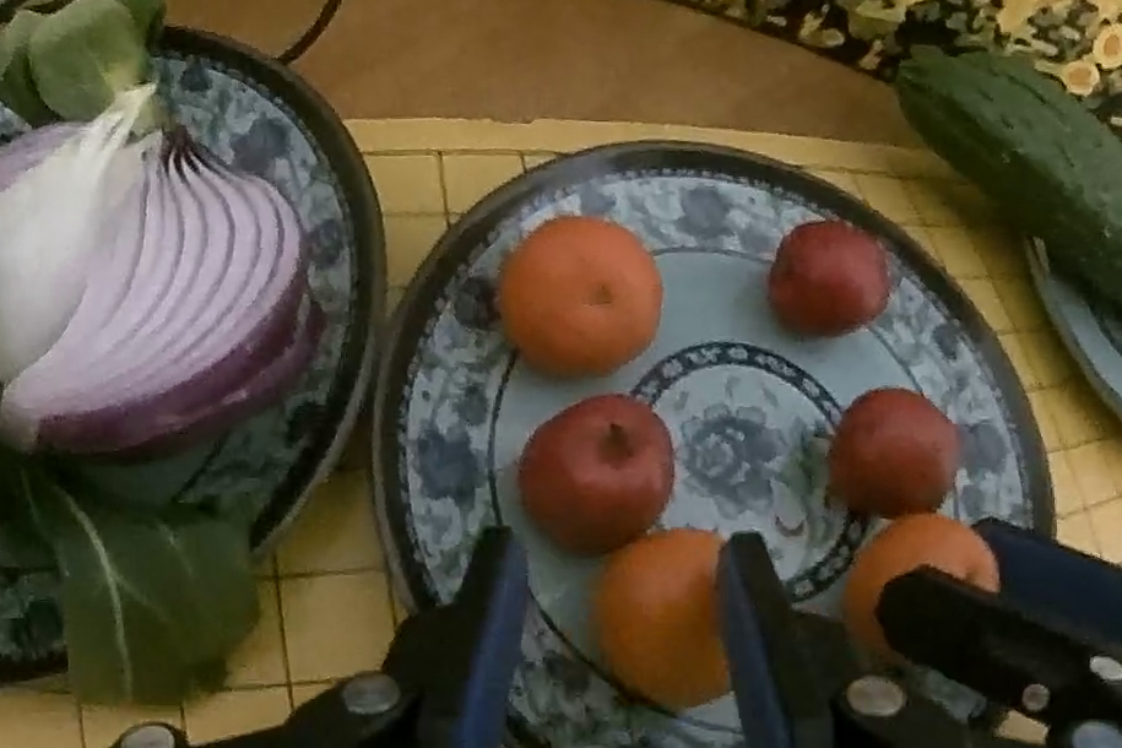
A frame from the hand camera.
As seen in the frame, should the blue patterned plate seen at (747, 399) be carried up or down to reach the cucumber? up
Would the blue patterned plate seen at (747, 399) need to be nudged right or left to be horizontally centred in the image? left
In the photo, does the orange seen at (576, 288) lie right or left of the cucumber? left
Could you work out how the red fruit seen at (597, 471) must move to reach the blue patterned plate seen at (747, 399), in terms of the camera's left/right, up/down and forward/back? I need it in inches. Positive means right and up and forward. [+1.4, +0.4, +2.0]
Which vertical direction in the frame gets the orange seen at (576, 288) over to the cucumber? up
